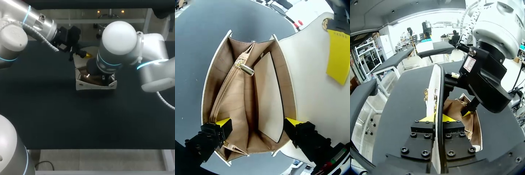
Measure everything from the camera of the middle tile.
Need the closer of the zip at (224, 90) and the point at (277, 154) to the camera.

zip at (224, 90)

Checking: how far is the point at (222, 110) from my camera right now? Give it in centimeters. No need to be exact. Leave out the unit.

10

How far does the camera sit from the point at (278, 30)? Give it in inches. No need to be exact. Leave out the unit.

12

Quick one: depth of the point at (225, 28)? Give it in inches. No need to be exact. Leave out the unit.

7

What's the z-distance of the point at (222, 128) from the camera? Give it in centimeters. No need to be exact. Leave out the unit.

7

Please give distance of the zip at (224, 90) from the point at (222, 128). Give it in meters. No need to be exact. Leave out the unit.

0.04

